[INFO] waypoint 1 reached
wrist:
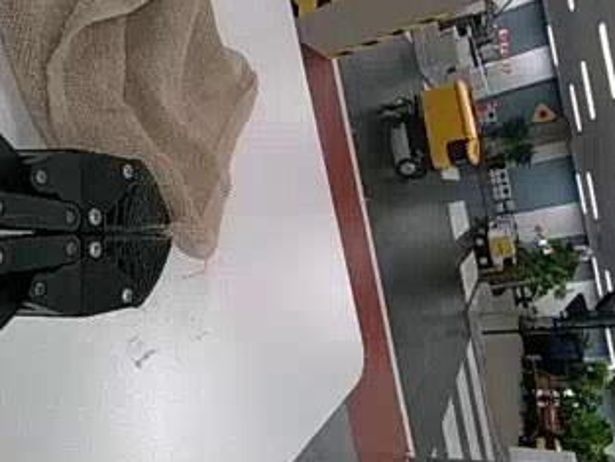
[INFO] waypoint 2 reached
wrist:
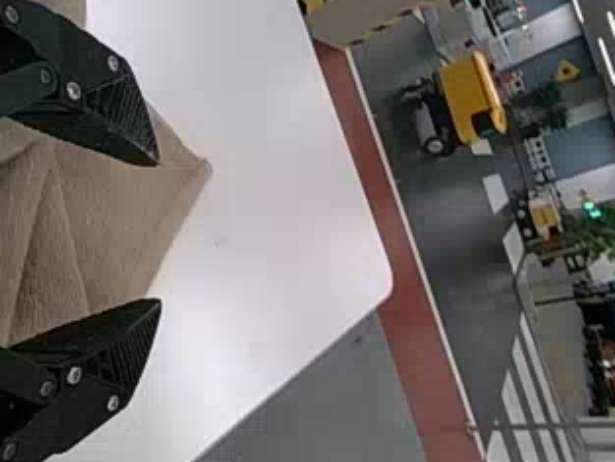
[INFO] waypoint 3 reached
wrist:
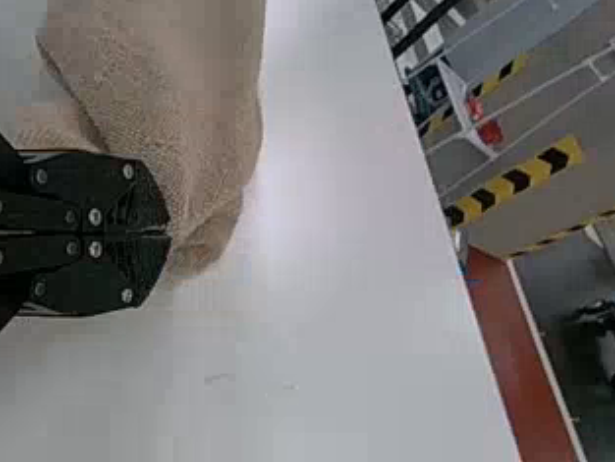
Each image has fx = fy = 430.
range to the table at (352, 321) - 0.3 metres
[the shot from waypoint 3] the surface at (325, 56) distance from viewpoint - 0.5 metres
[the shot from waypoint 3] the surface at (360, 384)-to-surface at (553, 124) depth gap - 1.7 metres
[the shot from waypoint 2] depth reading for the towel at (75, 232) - 0.3 metres
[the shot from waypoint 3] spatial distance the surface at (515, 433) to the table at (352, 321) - 2.1 metres
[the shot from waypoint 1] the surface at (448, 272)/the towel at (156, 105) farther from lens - The surface at (448, 272)
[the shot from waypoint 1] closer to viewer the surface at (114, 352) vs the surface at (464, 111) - The surface at (114, 352)
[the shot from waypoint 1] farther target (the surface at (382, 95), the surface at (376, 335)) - The surface at (382, 95)
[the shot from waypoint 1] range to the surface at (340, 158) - 2.9 metres
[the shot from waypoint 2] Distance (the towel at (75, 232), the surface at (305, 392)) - 1.5 metres
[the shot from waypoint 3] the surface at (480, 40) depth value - 2.4 metres
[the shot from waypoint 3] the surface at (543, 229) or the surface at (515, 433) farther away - The surface at (543, 229)
